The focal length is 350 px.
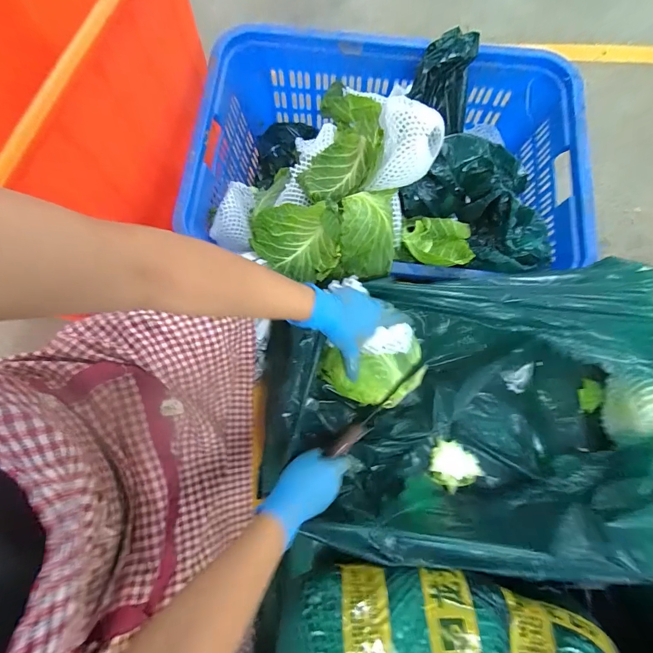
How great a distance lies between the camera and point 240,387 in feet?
1.953

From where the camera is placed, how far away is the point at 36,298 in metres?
0.230

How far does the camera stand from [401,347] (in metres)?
0.478

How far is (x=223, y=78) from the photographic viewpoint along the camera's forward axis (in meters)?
0.776

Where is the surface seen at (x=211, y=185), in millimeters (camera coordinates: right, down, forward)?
(-257, -318, 789)

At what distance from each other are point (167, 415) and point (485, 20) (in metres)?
1.814

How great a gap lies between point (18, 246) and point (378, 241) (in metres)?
0.474

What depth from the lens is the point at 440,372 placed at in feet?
1.879

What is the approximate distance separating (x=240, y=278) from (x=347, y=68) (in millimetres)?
747

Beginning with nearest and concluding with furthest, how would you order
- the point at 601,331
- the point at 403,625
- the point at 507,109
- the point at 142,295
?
1. the point at 142,295
2. the point at 403,625
3. the point at 601,331
4. the point at 507,109

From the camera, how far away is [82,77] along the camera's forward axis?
1.737 feet

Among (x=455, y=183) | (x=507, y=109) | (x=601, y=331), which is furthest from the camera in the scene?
(x=507, y=109)

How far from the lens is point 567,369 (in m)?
0.562

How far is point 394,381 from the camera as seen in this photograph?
48.4 centimetres

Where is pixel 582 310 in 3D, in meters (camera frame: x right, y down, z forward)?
(0.365, -0.023, 0.490)

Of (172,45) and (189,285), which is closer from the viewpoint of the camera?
(189,285)

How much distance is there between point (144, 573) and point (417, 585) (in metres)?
0.330

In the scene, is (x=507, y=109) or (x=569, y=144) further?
(x=507, y=109)

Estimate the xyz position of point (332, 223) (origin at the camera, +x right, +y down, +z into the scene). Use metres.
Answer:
(0.011, -0.180, 0.611)

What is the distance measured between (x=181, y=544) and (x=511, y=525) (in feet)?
1.457

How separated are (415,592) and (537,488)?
0.235m

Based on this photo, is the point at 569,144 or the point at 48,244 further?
the point at 569,144

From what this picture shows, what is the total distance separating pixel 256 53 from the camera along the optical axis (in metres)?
0.801
